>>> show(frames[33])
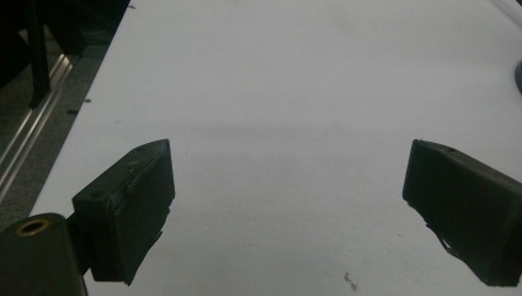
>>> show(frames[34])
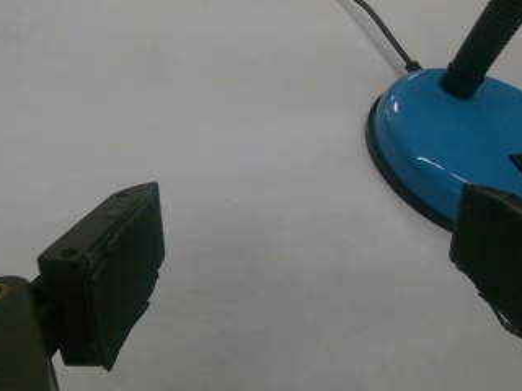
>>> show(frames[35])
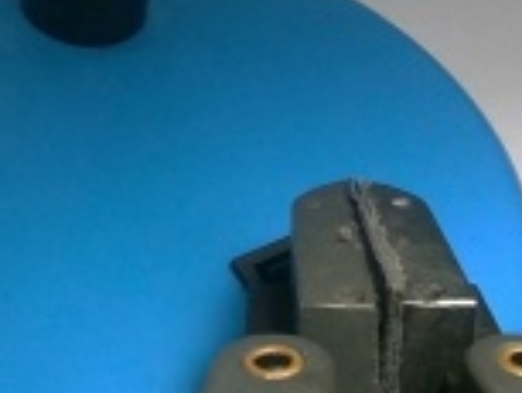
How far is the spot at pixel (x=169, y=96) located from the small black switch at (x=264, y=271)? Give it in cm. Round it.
4 cm

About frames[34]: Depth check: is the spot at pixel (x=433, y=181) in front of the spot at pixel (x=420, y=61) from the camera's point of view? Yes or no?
Yes

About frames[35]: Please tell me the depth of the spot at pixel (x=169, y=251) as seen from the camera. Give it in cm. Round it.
12 cm

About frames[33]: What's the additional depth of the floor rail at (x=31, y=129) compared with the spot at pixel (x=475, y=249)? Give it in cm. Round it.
87 cm

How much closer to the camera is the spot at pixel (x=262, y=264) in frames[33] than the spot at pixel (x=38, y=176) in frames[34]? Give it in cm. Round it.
5 cm

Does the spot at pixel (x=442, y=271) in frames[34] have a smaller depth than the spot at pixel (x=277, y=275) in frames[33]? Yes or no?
No

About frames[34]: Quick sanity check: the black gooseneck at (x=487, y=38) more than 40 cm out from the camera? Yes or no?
No

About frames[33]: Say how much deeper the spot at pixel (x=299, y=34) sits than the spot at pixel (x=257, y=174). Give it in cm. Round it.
9 cm

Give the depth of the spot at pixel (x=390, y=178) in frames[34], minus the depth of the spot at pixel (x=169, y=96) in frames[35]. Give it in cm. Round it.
7 cm

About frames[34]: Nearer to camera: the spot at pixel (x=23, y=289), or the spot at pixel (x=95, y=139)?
The spot at pixel (x=23, y=289)

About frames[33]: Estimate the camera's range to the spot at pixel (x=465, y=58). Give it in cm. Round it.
24 cm

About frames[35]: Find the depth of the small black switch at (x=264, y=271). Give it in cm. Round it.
11 cm

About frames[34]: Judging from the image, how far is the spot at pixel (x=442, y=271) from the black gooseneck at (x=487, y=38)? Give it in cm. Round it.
14 cm

